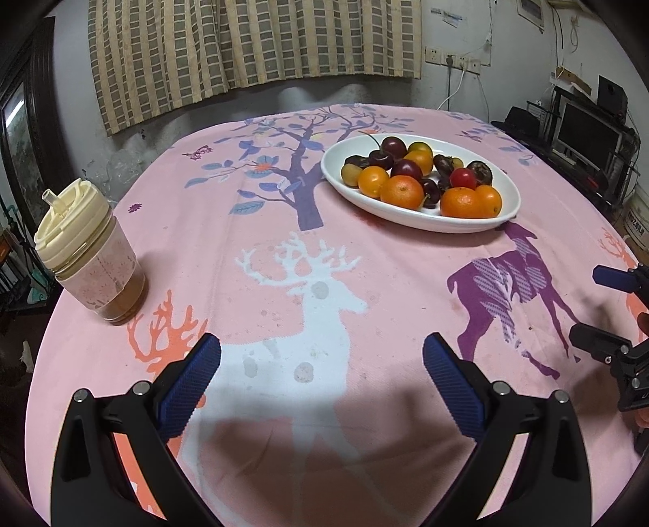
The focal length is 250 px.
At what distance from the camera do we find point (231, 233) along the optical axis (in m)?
0.245

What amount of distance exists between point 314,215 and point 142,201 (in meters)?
0.289

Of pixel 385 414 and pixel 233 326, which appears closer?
pixel 385 414

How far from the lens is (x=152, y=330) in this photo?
169 millimetres

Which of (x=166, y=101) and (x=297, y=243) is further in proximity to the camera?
(x=166, y=101)

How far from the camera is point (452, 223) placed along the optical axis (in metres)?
0.186

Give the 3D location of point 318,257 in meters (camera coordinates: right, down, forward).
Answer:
(-0.003, -0.008, 0.216)

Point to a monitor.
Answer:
[588, 134]

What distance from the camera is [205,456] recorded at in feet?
0.348

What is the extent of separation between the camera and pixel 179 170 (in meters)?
0.381

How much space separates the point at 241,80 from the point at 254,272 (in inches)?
33.72

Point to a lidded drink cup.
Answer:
(87, 260)

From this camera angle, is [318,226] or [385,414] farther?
[318,226]

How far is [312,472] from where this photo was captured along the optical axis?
0.103m

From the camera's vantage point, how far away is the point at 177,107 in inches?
27.14

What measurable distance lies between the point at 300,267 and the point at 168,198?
0.839ft

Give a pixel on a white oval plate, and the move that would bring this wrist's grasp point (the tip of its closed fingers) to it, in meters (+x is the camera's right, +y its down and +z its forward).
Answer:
[507,203], offset (0.225, -0.111, 0.102)

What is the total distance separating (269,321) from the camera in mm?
175

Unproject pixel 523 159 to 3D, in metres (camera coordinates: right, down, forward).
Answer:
(0.427, -0.228, 0.360)

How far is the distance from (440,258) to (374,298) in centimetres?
7.6

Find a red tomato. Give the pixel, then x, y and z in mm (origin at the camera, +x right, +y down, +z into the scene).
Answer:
[463, 177], at (145, -91, 212)
